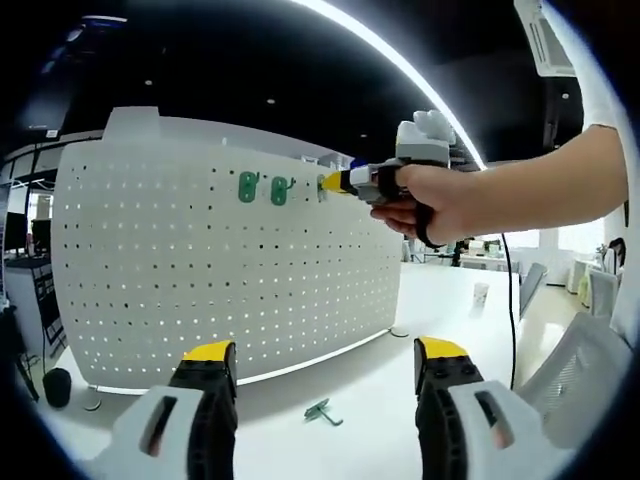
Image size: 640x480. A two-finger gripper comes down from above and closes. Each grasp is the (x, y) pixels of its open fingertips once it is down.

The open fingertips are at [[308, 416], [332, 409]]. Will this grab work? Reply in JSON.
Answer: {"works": false, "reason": "finger_hits_object"}

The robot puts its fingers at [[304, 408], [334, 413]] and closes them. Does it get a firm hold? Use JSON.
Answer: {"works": true}

